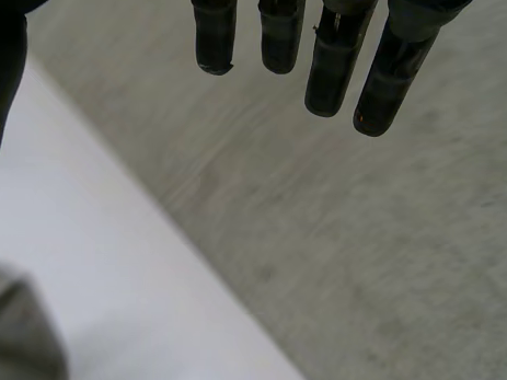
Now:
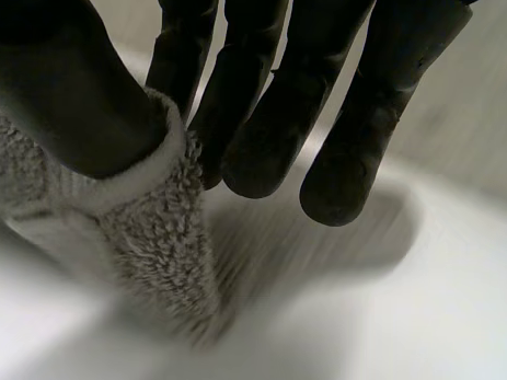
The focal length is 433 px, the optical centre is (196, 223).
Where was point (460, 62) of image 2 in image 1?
[300, 239]
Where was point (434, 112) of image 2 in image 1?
[272, 264]
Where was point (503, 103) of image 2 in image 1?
[315, 281]
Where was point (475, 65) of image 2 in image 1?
[308, 246]
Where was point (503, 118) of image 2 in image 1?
[312, 291]
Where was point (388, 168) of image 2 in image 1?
[226, 291]
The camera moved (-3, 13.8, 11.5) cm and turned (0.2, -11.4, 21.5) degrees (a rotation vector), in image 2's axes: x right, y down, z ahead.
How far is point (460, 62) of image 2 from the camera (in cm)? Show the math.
Same point in image 1: (300, 239)
Lens distortion: small
Corrected for the turn = (300, 239) rotated by (-0.2, 11.4, -21.5) degrees = (394, 183)
Disparity in y = 183 - 62 = 121 px
Pixels from centre = 183 - 223 = -40 px
Depth = (focal length * move down - pixels from centre * move ahead) / disparity = (433 * 13.8 - (-40) * 11.5) / 121 = (5975.4 - (-460)) / 121 = 6435.4 / 121 = 53.2 cm
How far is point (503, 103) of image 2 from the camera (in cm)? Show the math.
Same point in image 1: (315, 281)
Lens distortion: small
Corrected for the turn = (315, 281) rotated by (-0.2, 11.4, -21.5) degrees = (427, 219)
Disparity in y = 219 - 103 = 116 px
Pixels from centre = 219 - 223 = -4 px
Depth = (focal length * move down - pixels from centre * move ahead) / disparity = (433 * 13.8 - (-4) * 11.5) / 116 = (5975.4 - (-46)) / 116 = 6021.4 / 116 = 51.9 cm
